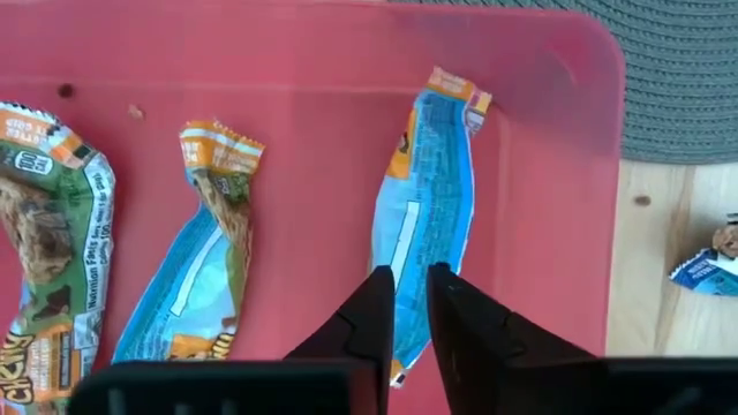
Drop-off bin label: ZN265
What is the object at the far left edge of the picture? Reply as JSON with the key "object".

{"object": "chewy snack bar in a wrapper"}

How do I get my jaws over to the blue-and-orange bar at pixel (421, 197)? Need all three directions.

Right 0.8 centimeters, up 1.2 centimeters, forward 3.8 centimeters.

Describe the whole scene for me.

A dark two-fingered gripper reaches over a red plastic bin holding three wrapped snack bars. The bin sits on a light wooden surface beside a grey-green woven mat, and another blue wrapper is partly visible at the right edge.

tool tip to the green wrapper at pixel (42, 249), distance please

13.8 centimeters.

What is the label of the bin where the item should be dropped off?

The drop-off bin label is ZN265.

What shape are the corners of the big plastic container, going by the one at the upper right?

The corner is rounded.

